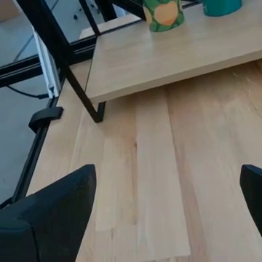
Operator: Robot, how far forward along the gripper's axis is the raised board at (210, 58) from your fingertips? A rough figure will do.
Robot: About 9 in along the axis.
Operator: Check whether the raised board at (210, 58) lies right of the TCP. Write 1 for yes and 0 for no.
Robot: 1
